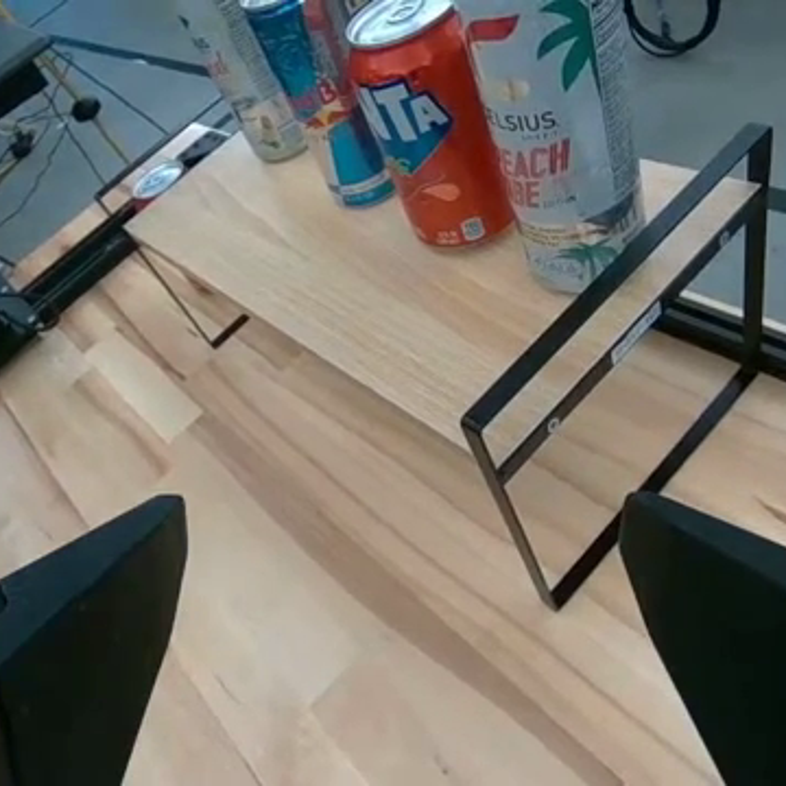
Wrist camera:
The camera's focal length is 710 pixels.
Q1. Lateral avoidance of the blue canned beverage at pixel [300, 55]: which direction should the gripper move?
A1. Right.

Q2. where is the blue canned beverage at pixel [300, 55] relative to the orange can at pixel [407, 64] in camera left/right, up/down, forward/back terms? No need to be exact.
A2. Left 51 mm / up 38 mm / forward 71 mm.

